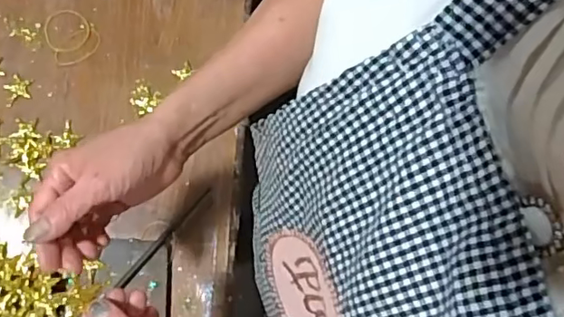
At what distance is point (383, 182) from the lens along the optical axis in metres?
0.24

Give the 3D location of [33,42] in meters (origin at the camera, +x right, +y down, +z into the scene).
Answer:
(-0.291, -0.136, 0.605)

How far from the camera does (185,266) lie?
0.58 metres

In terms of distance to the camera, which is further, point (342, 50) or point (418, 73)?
point (342, 50)

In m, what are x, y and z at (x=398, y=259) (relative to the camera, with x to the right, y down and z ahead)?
(0.044, 0.039, 0.241)

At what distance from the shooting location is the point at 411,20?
0.834 ft

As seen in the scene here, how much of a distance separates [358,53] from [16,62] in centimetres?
48.2

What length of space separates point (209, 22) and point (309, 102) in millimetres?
416

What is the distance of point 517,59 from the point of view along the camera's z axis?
0.695 ft

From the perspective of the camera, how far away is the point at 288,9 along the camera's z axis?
0.41 m

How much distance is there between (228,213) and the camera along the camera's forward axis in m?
0.60

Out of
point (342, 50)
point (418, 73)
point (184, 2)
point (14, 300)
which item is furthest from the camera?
point (184, 2)

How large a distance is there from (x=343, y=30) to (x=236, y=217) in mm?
367

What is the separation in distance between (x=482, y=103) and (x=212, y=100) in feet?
0.69

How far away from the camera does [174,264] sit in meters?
0.58

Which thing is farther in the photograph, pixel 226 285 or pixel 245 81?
pixel 226 285

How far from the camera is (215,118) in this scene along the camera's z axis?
0.40 metres

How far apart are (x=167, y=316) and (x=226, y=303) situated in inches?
2.45

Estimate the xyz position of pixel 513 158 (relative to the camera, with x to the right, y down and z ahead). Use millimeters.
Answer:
(77, -1, 216)

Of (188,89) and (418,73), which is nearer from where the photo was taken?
(418,73)

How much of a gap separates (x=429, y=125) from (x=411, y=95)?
0.044 feet

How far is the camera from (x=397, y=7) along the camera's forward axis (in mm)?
256

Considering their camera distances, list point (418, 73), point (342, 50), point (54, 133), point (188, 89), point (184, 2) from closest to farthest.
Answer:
point (418, 73), point (342, 50), point (188, 89), point (54, 133), point (184, 2)
